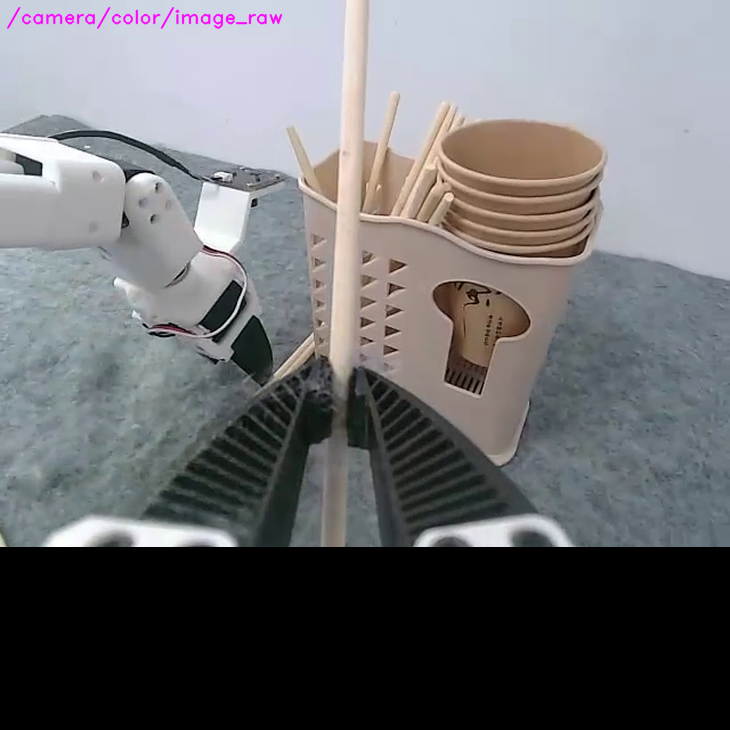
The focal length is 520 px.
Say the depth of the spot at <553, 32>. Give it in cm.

43.0

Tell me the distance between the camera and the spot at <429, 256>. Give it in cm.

25.7

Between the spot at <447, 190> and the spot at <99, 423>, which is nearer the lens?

spot at <447, 190>

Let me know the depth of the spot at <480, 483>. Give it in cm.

8.8

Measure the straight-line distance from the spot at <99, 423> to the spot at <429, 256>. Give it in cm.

26.2

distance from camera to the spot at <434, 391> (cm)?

32.5

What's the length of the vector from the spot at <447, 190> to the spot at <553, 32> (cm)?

27.8

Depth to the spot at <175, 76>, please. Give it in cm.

59.5

